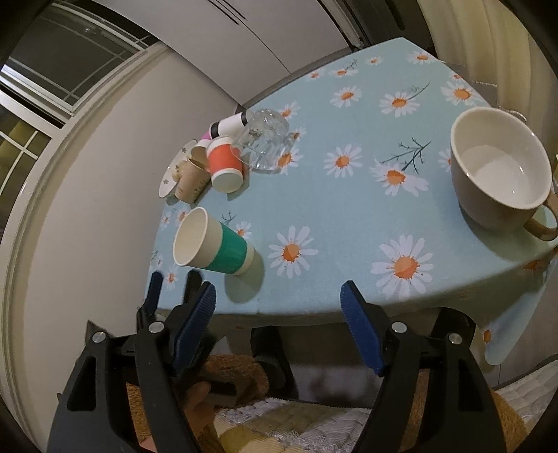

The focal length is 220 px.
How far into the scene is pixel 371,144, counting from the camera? 239 mm
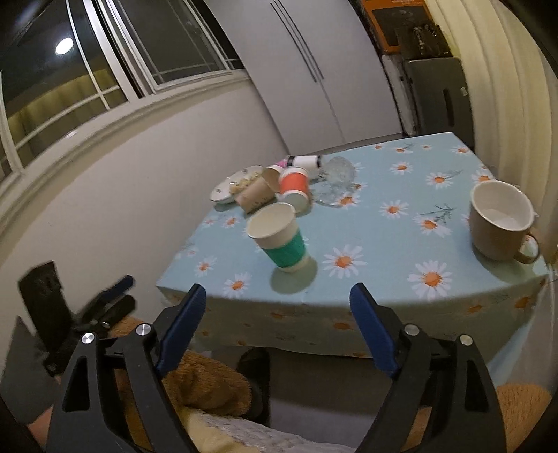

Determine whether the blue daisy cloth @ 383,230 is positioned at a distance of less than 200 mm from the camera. No
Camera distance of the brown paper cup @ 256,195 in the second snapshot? 521 mm
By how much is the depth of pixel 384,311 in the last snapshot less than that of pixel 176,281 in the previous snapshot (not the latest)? 320 mm
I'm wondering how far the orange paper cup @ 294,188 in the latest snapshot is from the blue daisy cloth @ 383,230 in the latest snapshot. 199 mm
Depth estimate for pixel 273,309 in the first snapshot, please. 240 mm
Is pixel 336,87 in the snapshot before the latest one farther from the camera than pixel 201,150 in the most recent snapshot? No
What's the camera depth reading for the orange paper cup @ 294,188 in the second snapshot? 431 mm
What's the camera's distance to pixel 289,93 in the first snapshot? 415 mm
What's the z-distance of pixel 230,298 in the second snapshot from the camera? 350 mm
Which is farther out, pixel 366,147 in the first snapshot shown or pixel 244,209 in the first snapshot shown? Pixel 244,209 in the first snapshot shown
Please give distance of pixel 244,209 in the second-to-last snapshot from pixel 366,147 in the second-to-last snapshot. 208 mm
